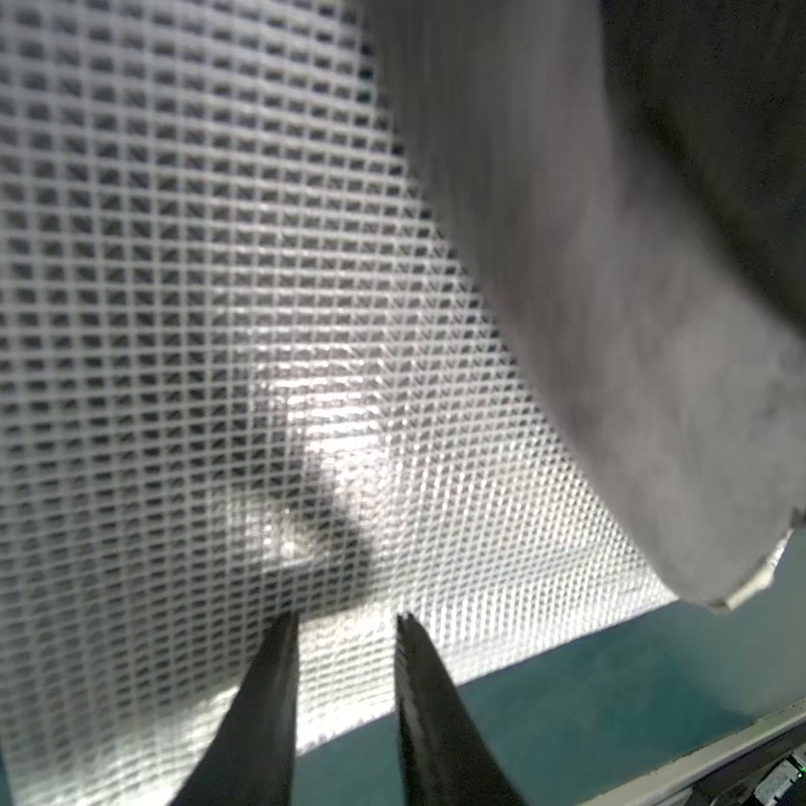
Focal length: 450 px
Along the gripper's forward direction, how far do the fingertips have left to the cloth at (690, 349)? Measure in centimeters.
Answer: 2.0 centimetres
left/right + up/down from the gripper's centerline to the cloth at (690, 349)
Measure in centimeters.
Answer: 6.6 centimetres to the right, 5.5 centimetres up
